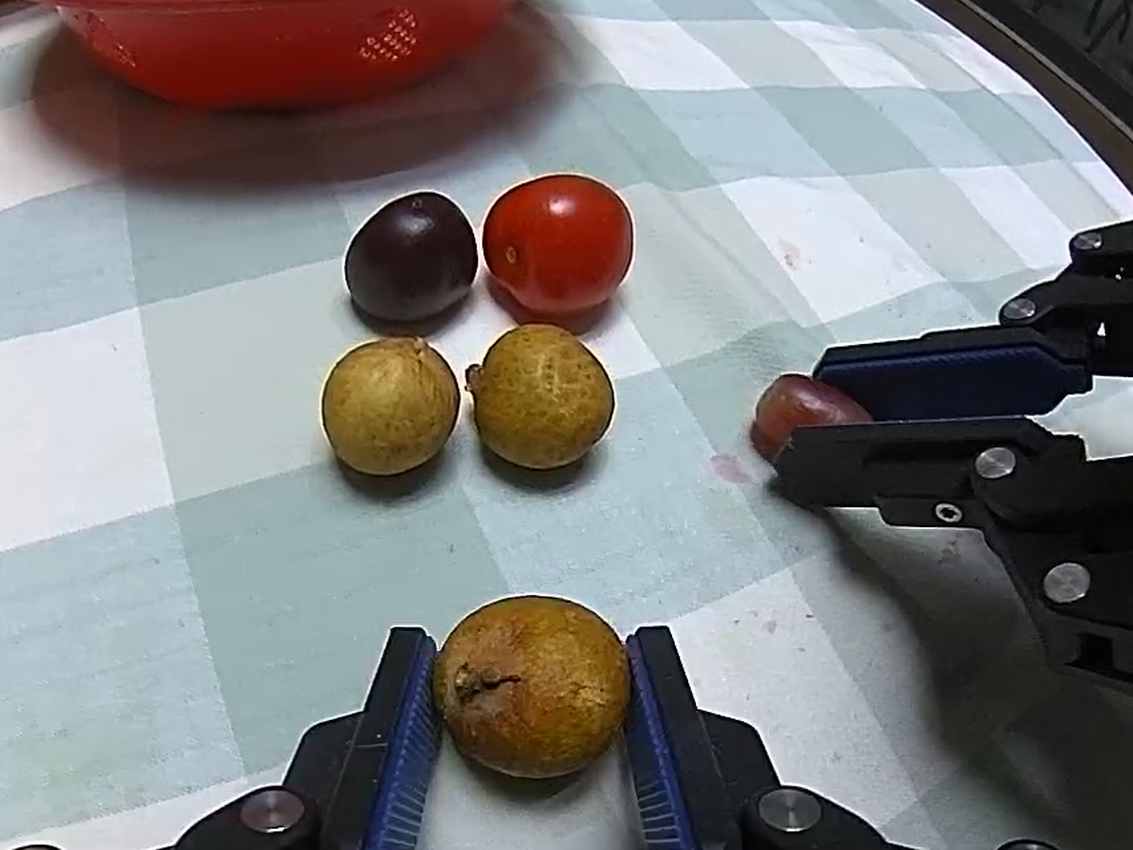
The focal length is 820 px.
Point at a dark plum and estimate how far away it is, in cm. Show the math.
Position in the image: (411, 256)
Edges: (350, 303), (471, 223)
Size in the image = sqrt((471 - 350)^2 + (303 - 223)^2) = 145 px
True size ≈ 3.1 cm
Distance = focal length * true size / size in the image = 820 * 3.1 / 145 = 17.5 cm
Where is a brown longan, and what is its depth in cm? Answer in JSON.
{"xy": [534, 685], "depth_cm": 10.4}
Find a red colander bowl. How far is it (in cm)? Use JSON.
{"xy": [288, 35], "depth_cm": 17.6}
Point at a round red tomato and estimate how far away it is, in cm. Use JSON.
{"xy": [557, 243], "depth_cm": 16.9}
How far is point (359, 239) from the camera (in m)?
0.17
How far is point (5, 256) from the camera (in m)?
0.17
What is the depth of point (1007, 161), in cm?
28.5
